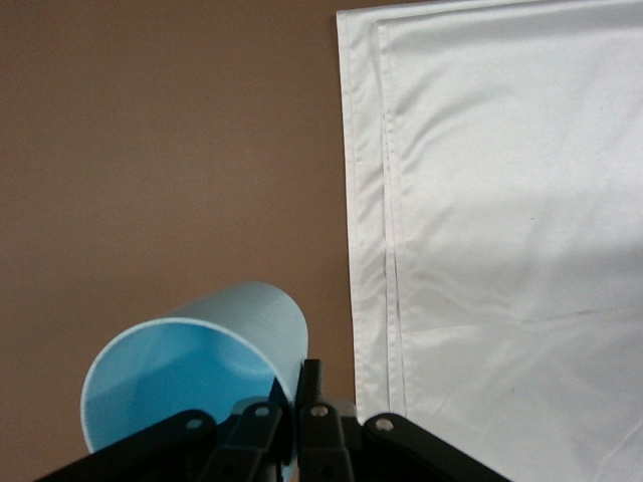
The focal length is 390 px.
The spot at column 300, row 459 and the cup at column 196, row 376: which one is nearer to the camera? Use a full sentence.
Depth-wise, of the spot at column 300, row 459 and the cup at column 196, row 376, the nearer is the spot at column 300, row 459.
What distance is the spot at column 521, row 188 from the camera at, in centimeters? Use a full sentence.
From the lens, the spot at column 521, row 188 is about 44.7 centimetres away.
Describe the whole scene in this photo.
A light blue cup is held at the tip of a black gripper above a plain brown surface. A folded white cloth with stitched edges lies on the right side.
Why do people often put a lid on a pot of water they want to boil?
A lid traps heat so the water boils faster.
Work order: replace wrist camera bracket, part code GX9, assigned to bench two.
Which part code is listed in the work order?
The part code listed is GX9.
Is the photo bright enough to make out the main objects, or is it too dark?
Bright enough
